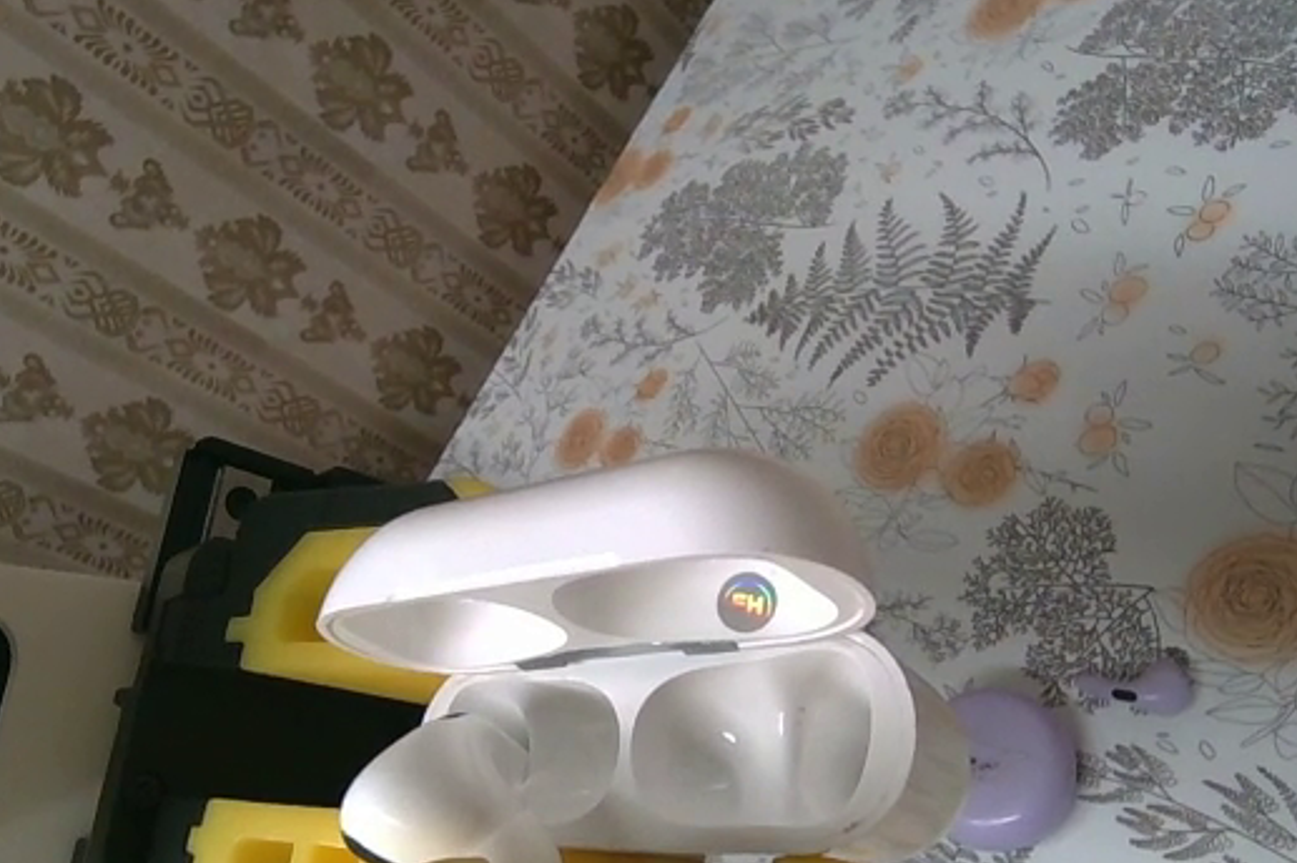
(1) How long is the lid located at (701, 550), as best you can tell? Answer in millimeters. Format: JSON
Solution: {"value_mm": 53}
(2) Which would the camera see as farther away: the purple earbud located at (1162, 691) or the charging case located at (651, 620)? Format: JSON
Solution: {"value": "purple earbud"}
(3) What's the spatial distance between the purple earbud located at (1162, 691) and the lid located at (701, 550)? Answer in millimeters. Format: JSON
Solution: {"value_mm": 247}
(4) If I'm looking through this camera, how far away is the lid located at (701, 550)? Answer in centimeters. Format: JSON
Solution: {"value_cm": 8.2}
